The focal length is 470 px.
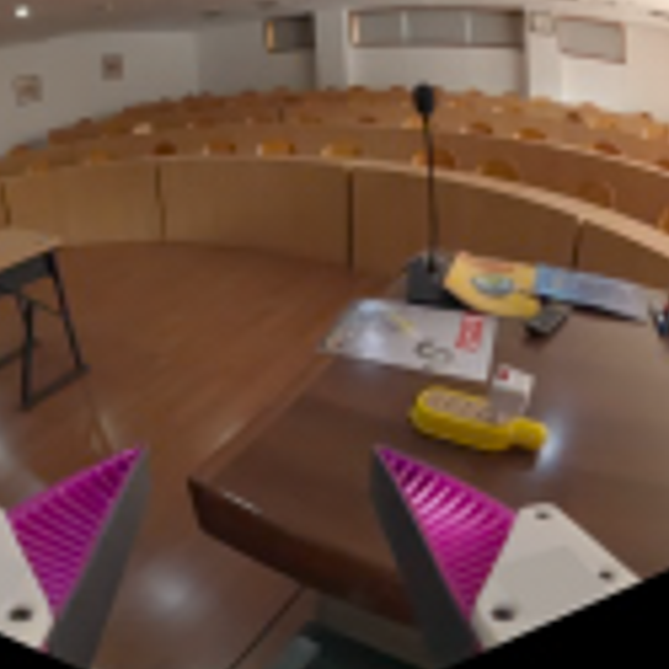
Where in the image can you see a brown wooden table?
(655, 473)

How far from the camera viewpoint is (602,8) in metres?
4.173

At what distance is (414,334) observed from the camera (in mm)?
820

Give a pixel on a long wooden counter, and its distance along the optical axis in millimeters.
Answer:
[254, 206], 3523 millimeters

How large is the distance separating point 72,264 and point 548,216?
3.580 meters

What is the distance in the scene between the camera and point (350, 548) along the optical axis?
17.75 inches

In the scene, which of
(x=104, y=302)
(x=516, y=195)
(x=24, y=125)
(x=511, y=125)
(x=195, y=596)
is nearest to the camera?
(x=195, y=596)

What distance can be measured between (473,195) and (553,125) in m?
2.448

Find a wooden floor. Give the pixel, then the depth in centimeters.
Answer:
(173,350), 246.8 centimeters

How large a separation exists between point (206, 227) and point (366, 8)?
5467 millimetres

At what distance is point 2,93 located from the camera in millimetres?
4363

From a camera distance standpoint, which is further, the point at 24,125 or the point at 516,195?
the point at 24,125

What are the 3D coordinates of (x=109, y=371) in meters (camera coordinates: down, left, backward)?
(0.221, 1.160, -2.252)

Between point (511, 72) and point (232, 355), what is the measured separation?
21.682ft

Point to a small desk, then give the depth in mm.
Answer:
(13,259), 1728 mm

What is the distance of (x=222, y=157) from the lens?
11.226 ft

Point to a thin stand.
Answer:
(430, 206)

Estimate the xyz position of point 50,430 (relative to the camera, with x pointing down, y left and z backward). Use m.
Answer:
(0.481, 1.262, -1.825)

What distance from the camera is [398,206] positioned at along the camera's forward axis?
3009mm

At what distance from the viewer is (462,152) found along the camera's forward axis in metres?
3.655

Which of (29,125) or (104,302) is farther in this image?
(29,125)

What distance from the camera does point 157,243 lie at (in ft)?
12.800
